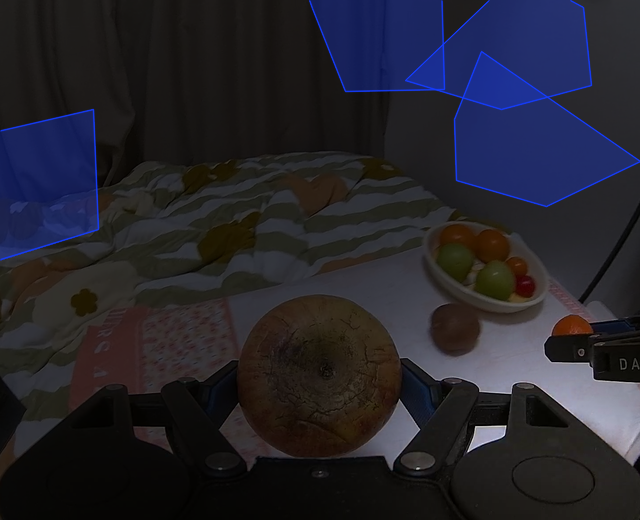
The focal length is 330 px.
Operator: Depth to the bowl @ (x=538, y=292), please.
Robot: 39.0cm
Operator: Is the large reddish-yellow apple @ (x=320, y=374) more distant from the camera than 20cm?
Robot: no
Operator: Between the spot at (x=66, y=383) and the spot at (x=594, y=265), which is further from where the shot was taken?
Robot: the spot at (x=594, y=265)
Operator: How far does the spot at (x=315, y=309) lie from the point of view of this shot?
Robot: 12.7cm
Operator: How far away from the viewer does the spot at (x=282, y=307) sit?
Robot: 13.0cm
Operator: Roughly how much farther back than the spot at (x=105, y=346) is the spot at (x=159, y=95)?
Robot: 77.4cm
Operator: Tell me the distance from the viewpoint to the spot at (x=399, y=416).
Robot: 27.2cm
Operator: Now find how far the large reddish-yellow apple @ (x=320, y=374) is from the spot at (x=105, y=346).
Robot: 31.5cm
